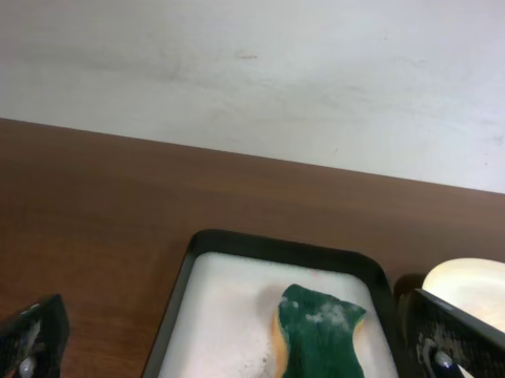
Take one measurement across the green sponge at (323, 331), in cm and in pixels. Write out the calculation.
Physical size ≈ 6.2 cm
Opposite edges: (273, 331), (354, 331)
Apparent size = 354 - 273 = 81 px
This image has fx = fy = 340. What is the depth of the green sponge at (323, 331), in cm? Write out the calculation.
Depth = focal length × physical size / apparent size = 340 × 6.2 / 81 = 26.0 cm
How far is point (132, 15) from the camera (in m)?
0.518
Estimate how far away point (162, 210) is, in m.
0.424
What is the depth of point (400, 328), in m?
0.280
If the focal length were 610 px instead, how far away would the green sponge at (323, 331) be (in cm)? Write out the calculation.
Depth = focal length × physical size / apparent size = 610 × 6.2 / 81 = 46.7 cm
